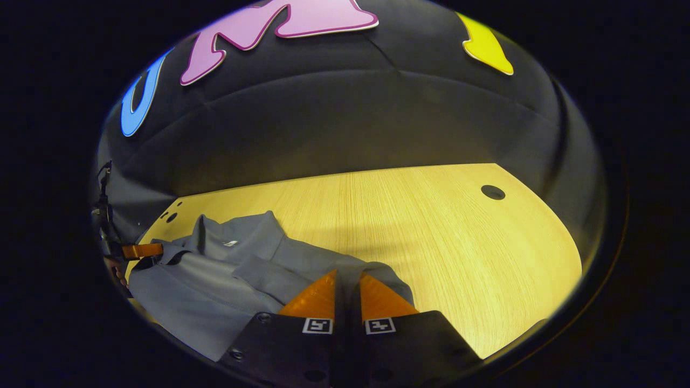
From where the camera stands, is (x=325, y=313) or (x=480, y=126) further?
(x=480, y=126)

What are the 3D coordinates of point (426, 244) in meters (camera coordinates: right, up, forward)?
(0.100, -0.065, 0.193)

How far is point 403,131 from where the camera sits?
0.926ft

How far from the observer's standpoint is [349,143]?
12.00 inches

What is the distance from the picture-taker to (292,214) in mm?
281

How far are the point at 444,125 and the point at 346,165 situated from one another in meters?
0.221

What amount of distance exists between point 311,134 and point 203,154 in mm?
269

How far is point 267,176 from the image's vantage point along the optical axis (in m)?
0.363

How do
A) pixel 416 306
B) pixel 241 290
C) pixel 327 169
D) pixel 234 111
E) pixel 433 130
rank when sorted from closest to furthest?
pixel 416 306 → pixel 241 290 → pixel 234 111 → pixel 433 130 → pixel 327 169

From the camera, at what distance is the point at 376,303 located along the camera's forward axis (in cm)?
8.5

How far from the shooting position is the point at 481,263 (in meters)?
0.148

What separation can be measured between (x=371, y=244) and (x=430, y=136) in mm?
252

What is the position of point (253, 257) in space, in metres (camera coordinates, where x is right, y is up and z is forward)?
(-0.125, -0.090, 0.198)

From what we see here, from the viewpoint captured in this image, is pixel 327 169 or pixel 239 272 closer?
pixel 239 272

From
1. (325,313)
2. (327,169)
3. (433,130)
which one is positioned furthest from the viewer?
(327,169)

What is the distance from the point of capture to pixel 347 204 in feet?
0.931

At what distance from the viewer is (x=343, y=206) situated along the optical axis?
0.927 feet

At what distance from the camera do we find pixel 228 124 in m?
0.244

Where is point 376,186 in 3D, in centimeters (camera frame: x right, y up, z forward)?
(5.6, 2.5, 31.4)

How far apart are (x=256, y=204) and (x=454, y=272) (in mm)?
358

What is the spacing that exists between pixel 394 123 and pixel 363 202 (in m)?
0.167

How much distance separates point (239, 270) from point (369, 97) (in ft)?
1.117
